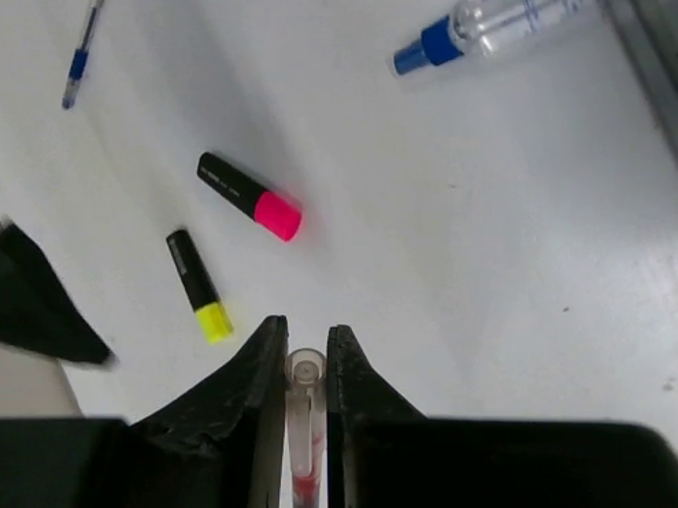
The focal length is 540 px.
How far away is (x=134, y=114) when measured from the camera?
0.484 metres

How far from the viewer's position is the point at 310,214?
15.57 inches

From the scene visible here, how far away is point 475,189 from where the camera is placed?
1.055 ft

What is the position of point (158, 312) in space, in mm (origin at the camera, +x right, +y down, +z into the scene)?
(-180, 59, 531)

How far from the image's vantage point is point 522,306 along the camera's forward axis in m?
0.321

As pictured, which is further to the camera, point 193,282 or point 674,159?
point 193,282

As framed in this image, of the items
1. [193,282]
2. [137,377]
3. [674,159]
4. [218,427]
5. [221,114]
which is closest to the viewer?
[218,427]

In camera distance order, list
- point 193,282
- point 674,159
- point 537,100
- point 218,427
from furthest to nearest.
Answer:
point 193,282 > point 537,100 > point 674,159 > point 218,427

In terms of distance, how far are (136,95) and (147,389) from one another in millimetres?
306

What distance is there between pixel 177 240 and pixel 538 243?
12.03 inches

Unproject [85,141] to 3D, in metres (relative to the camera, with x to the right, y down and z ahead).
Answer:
(-0.254, -0.112, 0.537)

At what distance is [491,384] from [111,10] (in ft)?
1.438

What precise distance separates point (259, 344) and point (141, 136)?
417 mm

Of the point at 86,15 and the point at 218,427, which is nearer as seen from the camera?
the point at 218,427

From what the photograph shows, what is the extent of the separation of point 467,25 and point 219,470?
273 mm

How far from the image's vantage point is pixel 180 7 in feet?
1.390

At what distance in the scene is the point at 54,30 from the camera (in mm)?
525

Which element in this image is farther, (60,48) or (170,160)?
(60,48)

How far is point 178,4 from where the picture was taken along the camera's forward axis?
0.424m

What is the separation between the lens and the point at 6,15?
0.569 m

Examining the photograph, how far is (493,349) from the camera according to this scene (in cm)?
33.7

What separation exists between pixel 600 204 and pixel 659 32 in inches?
3.32

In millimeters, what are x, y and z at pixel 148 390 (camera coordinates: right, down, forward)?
(-207, 149, 574)
